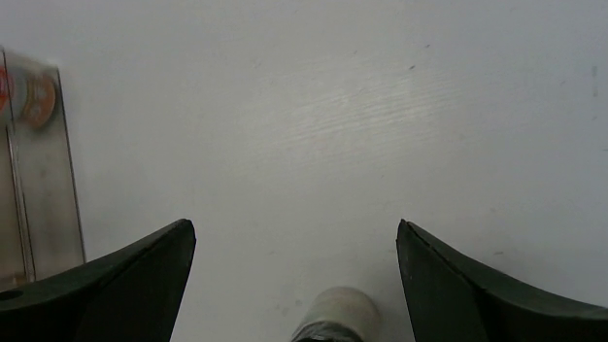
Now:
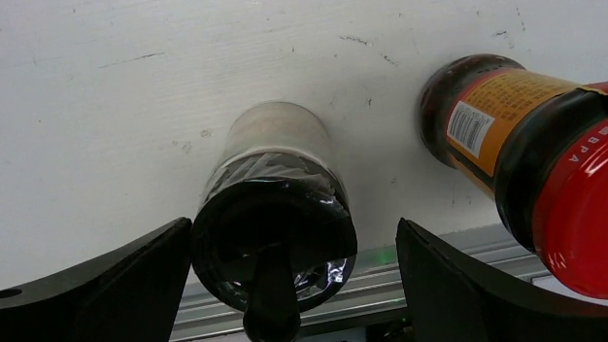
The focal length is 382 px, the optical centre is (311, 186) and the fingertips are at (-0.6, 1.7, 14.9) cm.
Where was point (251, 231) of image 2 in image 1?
out of view
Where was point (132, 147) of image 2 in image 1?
[252, 306]
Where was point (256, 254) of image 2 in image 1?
out of view
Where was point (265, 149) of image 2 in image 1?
[327, 319]
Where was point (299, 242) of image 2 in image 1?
out of view
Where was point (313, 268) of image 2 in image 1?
out of view
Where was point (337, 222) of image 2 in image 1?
out of view
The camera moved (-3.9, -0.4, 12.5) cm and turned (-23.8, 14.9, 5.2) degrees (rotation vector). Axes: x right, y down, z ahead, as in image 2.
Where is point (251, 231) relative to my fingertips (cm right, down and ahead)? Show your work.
Match in image 1: out of view, so can't triangulate
Depth: about 13.1 cm
Right of the camera = (x - centre x) * depth / focal length = (251 - 311) * 13.1 / 382 = -2.1 cm
Down from the camera = (y - centre y) * depth / focal length = (231 - 186) * 13.1 / 382 = 1.5 cm
Offset = (right, down, depth) - fingertips = (-2.1, 1.5, 13.1) - (-0.6, 1.7, 14.9) = (-1.5, -0.2, -1.8) cm
Is that point where the fingertips would close? maybe
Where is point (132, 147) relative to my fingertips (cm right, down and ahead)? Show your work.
Match in image 1: (252, 306)
Lens distortion: small, but the shift is too small to rely on once the turn is undone
Depth: about 23.0 cm
Right of the camera = (x - centre x) * depth / focal length = (132 - 311) * 23.0 / 382 = -10.8 cm
Down from the camera = (y - centre y) * depth / focal length = (147 - 186) * 23.0 / 382 = -2.3 cm
Offset = (right, down, depth) - fingertips = (-10.8, -2.3, 23.0) - (-0.6, 1.7, 14.9) = (-10.2, -4.0, 8.1) cm
Is that point where the fingertips would close? no
